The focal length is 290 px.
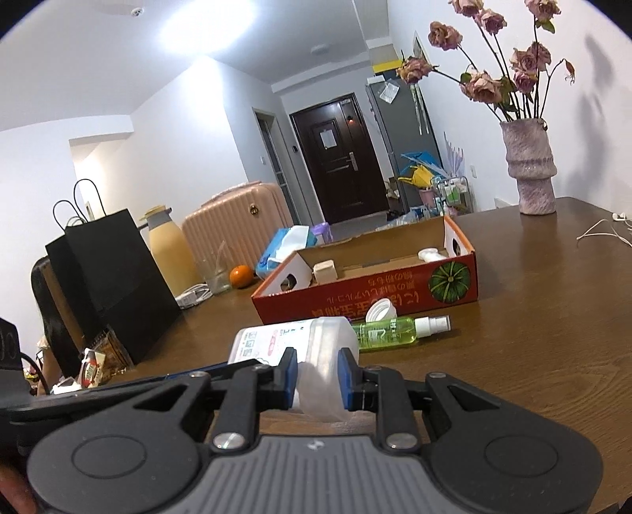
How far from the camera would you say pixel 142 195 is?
3145 millimetres

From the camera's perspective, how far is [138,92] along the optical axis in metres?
2.387

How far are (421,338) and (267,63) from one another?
4.249 metres

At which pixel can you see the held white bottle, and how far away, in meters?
[316,348], 0.153 meters

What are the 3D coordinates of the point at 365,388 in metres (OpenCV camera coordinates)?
(0.016, 0.035, 0.095)

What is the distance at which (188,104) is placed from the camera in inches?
102.11

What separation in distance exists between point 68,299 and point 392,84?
10.766ft

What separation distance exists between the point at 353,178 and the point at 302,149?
100.5cm

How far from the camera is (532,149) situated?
48.8 cm

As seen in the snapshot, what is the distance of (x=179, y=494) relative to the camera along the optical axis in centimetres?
3.8

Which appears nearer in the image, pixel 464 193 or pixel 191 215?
pixel 191 215

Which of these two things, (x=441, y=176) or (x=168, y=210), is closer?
(x=168, y=210)

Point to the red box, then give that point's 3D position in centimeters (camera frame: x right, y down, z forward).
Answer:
[367, 293], at (6.8, 1.0, 39.0)

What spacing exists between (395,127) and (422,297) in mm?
2993

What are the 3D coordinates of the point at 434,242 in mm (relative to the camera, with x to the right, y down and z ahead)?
(235, -87, 553)

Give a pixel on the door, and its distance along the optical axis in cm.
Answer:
[340, 162], 462.1 cm

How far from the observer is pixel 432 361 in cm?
29.1

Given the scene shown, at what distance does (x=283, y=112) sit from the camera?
14.320ft

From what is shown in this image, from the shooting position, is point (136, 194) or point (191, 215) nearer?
point (191, 215)

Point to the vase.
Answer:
(531, 170)

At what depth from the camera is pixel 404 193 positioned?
308.0 centimetres
